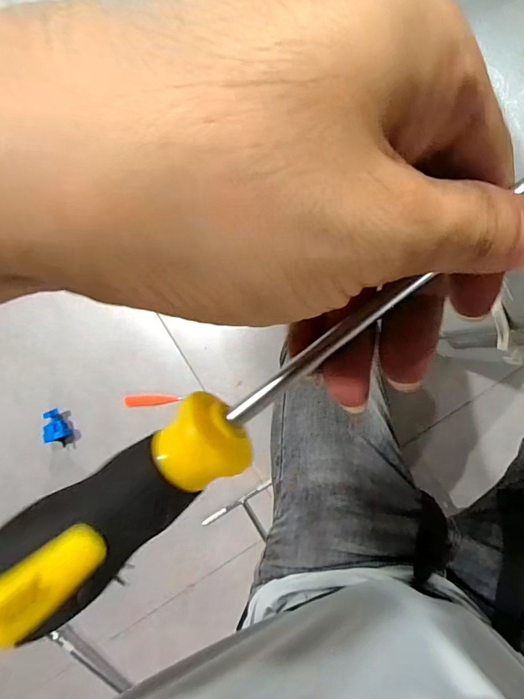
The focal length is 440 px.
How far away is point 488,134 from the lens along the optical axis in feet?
0.279

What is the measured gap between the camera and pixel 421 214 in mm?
69

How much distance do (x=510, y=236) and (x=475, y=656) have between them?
0.358m

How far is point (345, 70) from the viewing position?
56 millimetres

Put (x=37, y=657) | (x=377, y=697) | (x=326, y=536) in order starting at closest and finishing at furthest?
(x=377, y=697) < (x=326, y=536) < (x=37, y=657)

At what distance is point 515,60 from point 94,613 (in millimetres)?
1043

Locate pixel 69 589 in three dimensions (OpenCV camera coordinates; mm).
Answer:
(-49, 62, 128)

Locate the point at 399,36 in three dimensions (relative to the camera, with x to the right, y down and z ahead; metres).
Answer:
(0.021, -0.047, 0.060)

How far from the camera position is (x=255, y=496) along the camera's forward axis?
0.882 metres

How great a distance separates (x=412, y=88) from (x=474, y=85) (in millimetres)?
20

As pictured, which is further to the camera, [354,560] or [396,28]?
[354,560]

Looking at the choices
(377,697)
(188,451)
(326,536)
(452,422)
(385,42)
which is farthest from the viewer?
(452,422)

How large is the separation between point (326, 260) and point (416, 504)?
52.7 centimetres

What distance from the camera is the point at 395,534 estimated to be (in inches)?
19.41

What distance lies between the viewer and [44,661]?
1.106 meters

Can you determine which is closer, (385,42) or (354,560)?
(385,42)

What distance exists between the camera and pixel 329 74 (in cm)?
5.5

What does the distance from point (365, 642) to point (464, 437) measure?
21.62 inches

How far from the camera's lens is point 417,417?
32.83 inches

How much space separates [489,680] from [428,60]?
0.380 m

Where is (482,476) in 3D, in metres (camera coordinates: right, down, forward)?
(0.412, 0.226, 0.764)

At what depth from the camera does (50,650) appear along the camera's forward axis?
3.646 ft

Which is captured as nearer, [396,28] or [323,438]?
[396,28]
